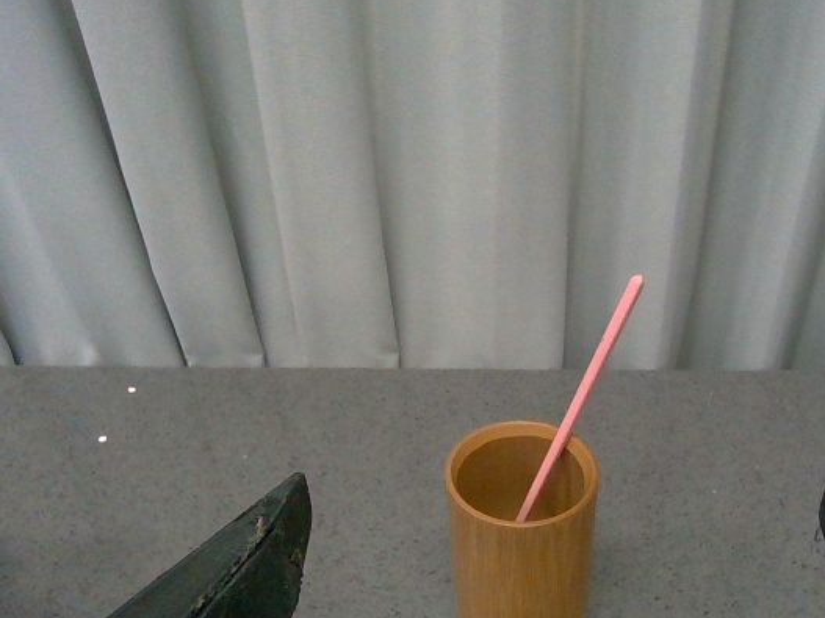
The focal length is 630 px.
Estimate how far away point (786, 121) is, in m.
0.538
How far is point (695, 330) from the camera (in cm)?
68.6
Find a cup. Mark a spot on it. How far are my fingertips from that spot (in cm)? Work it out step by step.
Where the fingertips would meet: pixel (550, 490), depth ≈ 10.0 cm
Cup: pixel (520, 573), depth ≈ 30.9 cm
Forward = object depth - fingertip depth = 30.9 - 10.0 = 20.9 cm
Right of the fingertips ≈ 0.2 cm
Down from the fingertips ≈ 8.8 cm
Straight-line distance = √(forward² + right² + down²) = √(20.9² + 0.2² + 8.8²) = 22.7 cm
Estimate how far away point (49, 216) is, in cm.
56.1
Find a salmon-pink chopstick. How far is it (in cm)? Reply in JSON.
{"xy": [634, 287], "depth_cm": 32.5}
